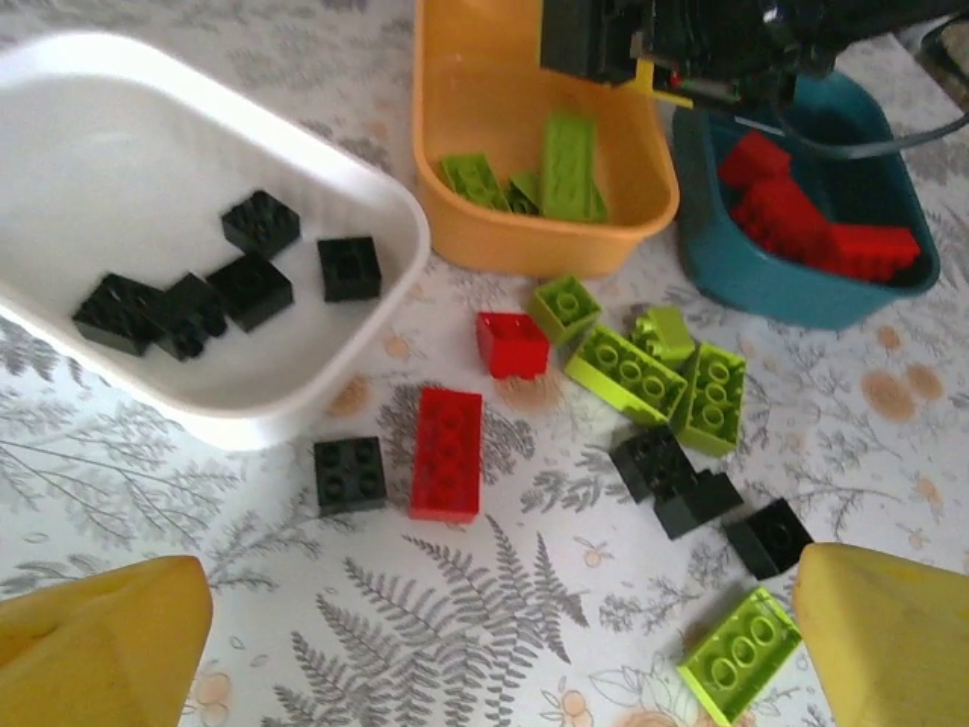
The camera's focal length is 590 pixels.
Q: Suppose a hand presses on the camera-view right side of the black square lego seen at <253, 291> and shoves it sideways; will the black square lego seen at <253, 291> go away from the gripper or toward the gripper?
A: Away from the gripper
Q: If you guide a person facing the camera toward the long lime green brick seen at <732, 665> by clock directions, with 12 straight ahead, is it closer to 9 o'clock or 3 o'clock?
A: 9 o'clock
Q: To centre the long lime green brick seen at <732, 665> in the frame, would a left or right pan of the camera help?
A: Right
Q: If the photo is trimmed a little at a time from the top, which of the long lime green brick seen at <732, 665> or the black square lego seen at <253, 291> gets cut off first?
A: The black square lego
